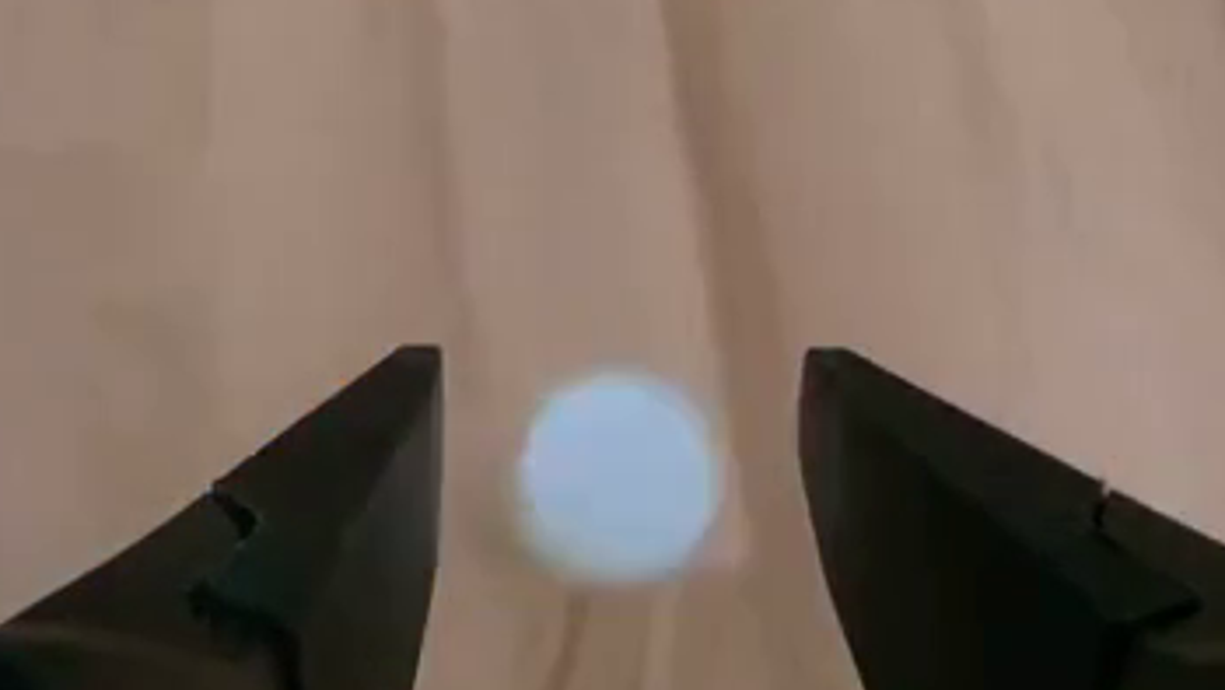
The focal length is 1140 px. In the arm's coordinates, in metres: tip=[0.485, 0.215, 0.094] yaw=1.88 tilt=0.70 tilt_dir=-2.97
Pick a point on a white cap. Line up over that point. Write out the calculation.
White cap: at (624, 474)
Where the gripper would land: (570, 442)
Offset right in the image ≈ 0.008 m
Offset up in the image ≈ -0.005 m
Image right, in the arm's axes = (cos(yaw), sin(yaw)) = (cos(1.88), sin(1.88)) = (-0.304, 0.953)
Image up, in the arm's axes = (-sin(yaw), cos(yaw)) = (-0.953, -0.304)
Move = offset right · image right + offset up · image up = 0.008 · (-0.304, 0.953) + (-0.005) · (-0.953, -0.304) = (0.002, 0.009) m
New position = tip + move = (0.485, 0.215) + (0.002, 0.009) = (0.487, 0.224) m
Length of the move = √(0.002² + 0.009²) = 0.009 m
Already lined up (within 0.02 m)? 0.009 < 0.02, so yes
